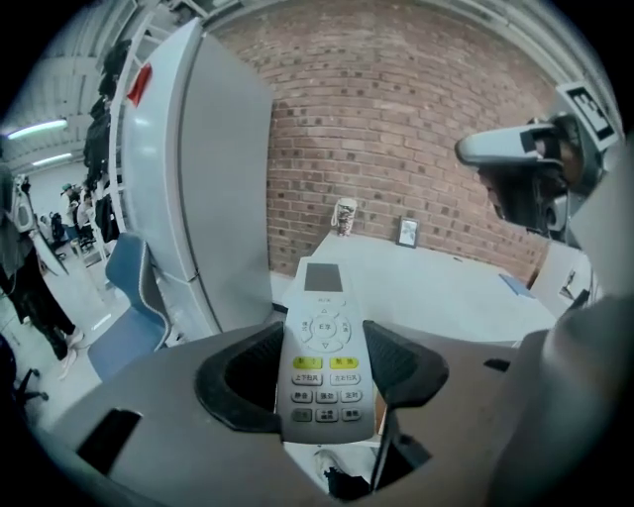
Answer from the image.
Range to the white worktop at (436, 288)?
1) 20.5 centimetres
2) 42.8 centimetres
2
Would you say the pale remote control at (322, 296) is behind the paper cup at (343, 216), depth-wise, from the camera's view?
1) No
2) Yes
1
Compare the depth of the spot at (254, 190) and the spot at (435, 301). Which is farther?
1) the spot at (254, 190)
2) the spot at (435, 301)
1
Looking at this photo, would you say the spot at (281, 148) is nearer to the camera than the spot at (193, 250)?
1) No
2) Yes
1
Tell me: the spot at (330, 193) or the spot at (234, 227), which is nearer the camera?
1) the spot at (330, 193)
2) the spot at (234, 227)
2
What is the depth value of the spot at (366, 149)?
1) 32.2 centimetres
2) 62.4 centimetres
2
